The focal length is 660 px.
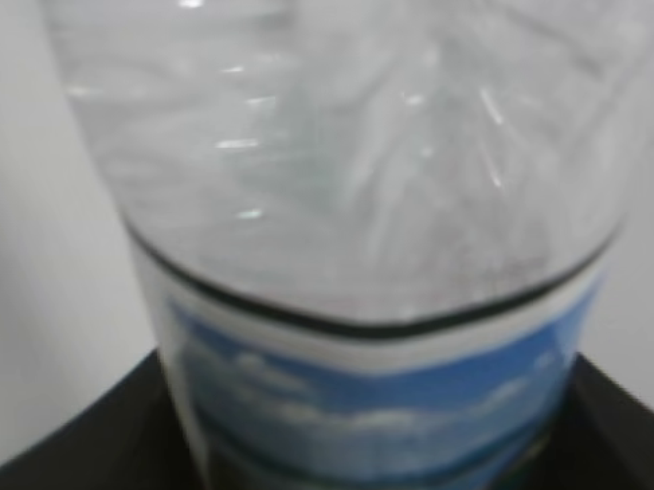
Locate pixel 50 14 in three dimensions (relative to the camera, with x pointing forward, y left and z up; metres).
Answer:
(0.259, 0.107, 0.090)

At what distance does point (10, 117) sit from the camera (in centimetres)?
24.8

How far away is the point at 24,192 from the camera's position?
0.258 m

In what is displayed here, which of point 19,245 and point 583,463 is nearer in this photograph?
point 583,463

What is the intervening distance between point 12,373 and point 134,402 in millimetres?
201

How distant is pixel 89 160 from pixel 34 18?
6.1cm

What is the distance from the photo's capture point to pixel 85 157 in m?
0.285

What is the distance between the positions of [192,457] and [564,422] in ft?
0.172

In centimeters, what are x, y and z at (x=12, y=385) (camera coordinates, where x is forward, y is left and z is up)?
(26.4, 12.0, -5.3)

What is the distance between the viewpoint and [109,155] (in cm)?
27.6

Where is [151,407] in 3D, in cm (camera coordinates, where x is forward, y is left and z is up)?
(8.7, 2.2, -2.1)

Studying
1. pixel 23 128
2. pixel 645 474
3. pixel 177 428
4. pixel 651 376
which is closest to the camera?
pixel 645 474

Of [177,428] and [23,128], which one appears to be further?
[23,128]

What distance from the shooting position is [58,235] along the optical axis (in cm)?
27.7

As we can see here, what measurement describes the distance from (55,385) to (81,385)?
1.5cm

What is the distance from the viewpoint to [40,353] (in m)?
0.276

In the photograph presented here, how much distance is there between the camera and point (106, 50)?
0.271 metres

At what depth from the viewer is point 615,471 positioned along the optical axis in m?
0.069

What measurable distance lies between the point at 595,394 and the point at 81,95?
0.806 feet

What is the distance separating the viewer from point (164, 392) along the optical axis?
3.58 inches

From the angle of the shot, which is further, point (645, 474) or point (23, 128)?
point (23, 128)

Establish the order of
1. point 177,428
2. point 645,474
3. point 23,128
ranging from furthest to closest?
point 23,128 → point 177,428 → point 645,474

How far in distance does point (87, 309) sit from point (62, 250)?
0.105ft
